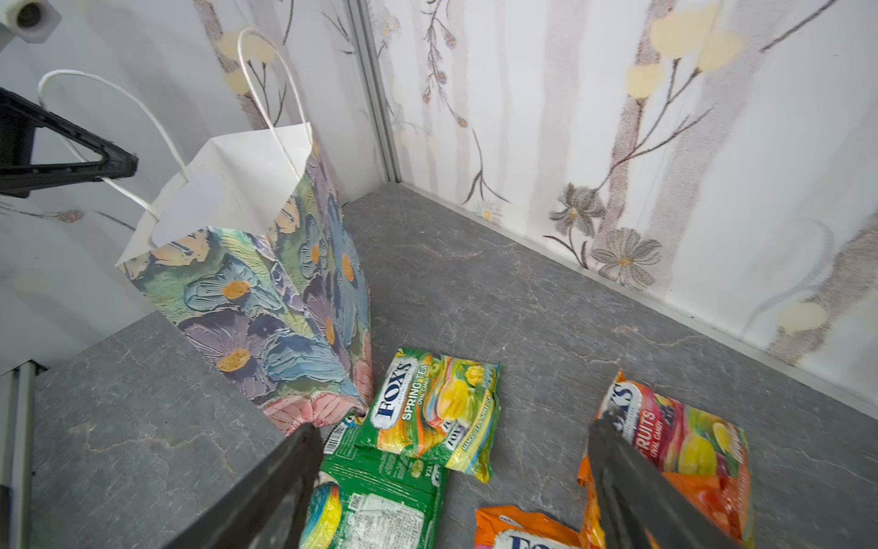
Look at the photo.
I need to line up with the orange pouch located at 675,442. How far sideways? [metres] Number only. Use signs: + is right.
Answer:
0.227
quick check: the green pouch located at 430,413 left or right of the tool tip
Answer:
left
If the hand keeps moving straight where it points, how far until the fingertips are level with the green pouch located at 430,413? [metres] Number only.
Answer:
0.178
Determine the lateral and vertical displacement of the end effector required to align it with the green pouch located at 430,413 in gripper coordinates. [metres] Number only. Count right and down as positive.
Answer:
-0.019, 0.208
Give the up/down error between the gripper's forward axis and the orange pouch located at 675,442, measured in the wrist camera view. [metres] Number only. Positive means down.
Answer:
0.202
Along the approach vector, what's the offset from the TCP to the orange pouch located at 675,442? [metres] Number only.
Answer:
0.138
